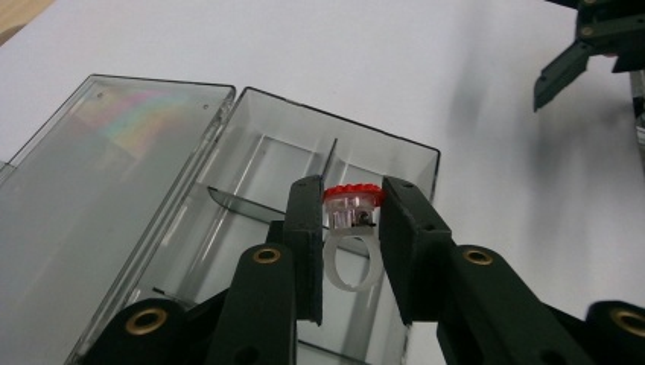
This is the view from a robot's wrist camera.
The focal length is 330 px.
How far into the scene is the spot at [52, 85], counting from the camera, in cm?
24cm

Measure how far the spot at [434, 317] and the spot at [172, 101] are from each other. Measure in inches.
9in

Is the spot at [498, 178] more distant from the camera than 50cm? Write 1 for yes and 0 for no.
0

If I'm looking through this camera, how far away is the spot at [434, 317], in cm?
8cm

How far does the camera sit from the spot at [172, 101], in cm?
24cm

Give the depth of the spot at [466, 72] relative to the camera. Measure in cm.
29cm

